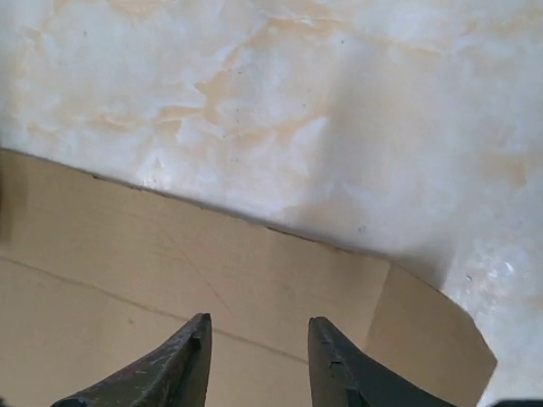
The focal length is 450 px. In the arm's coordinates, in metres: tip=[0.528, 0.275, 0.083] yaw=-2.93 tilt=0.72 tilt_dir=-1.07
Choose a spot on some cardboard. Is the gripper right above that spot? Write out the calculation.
Cardboard: pixel (98, 267)
Going straight down, the gripper lands at: (288, 285)
Gap right in the picture ≈ -0.100 m
Gap up in the picture ≈ 0.002 m
Picture right, in the arm's axes = (cos(yaw), sin(yaw)) = (cos(-2.93), sin(-2.93)) = (-0.978, -0.210)
Picture up, in the arm's axes = (-sin(yaw), cos(yaw)) = (0.210, -0.978)
Move = gap right × picture right + gap up × picture up = -0.100 × (-0.978, -0.210) + 0.002 × (0.210, -0.978) = (0.098, 0.019) m
Goal = tip + move = (0.528, 0.275) + (0.098, 0.019) = (0.626, 0.294) m
Distance to move = √(0.098² + 0.019²) = 0.100 m
Lined up (within 0.02 m)? 0.100 ≥ 0.02, so no
